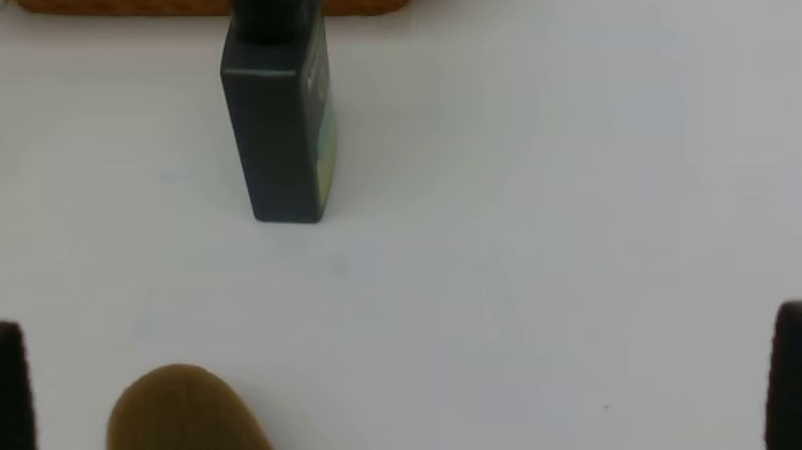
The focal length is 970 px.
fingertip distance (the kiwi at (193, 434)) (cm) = 26.0
